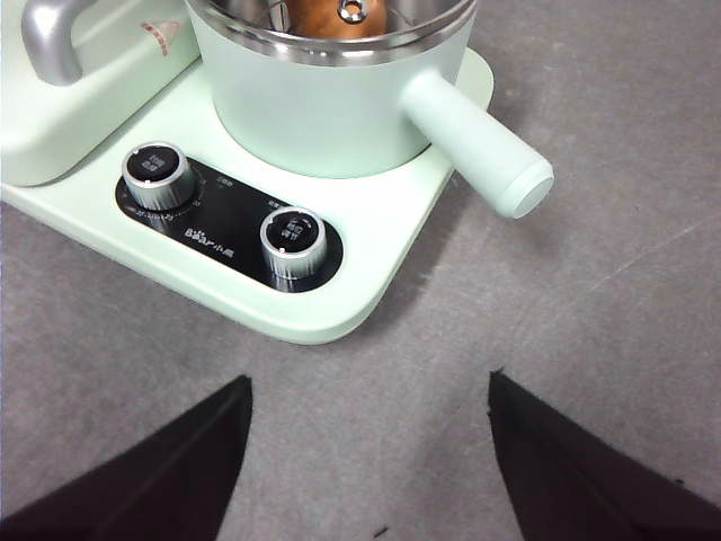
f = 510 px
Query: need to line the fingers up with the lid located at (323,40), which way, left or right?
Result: Left.
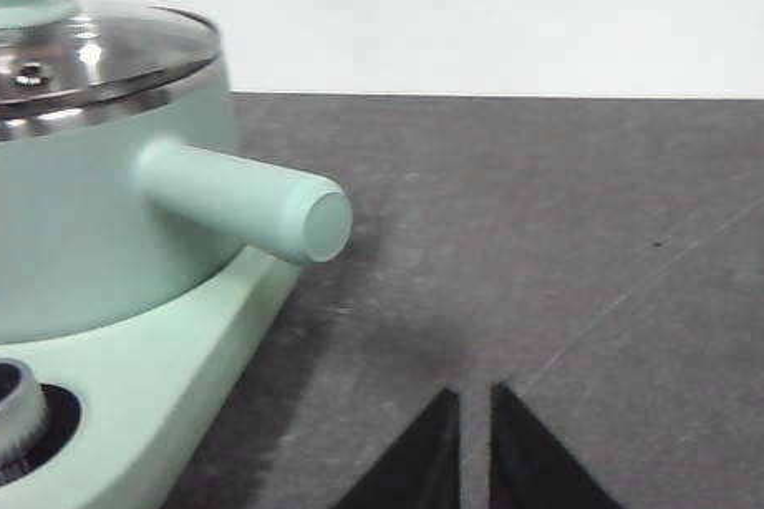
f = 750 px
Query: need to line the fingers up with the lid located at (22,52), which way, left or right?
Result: Left.
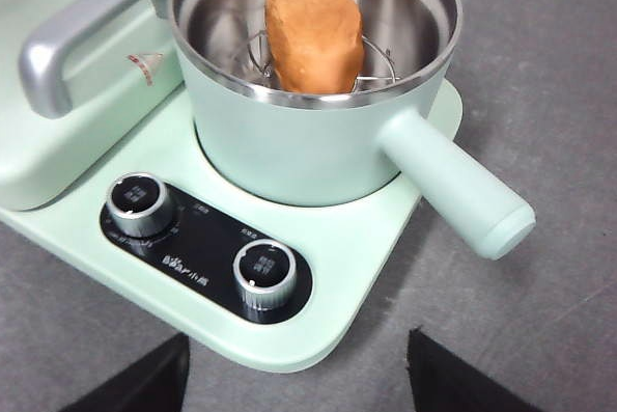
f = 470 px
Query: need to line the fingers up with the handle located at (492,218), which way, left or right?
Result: Right.
